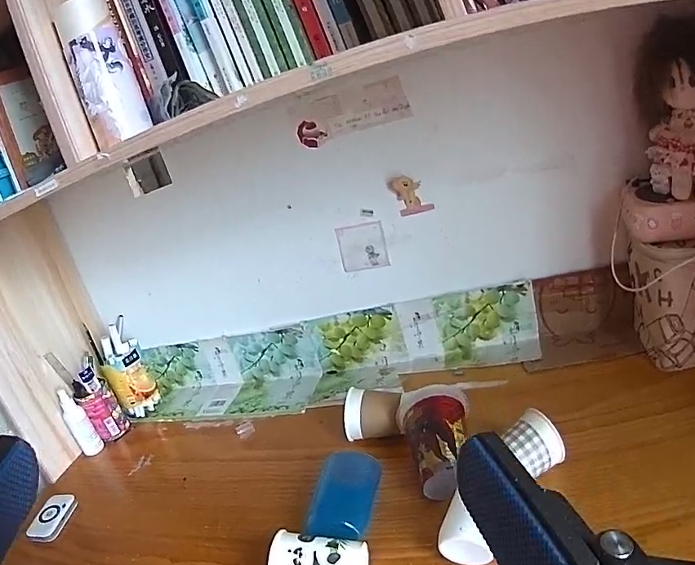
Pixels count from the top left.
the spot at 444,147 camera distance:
667 millimeters
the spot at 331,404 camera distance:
759 millimeters
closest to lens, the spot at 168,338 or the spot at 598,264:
the spot at 598,264
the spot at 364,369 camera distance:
829 millimeters
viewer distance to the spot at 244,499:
599 millimeters
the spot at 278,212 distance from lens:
756 millimeters
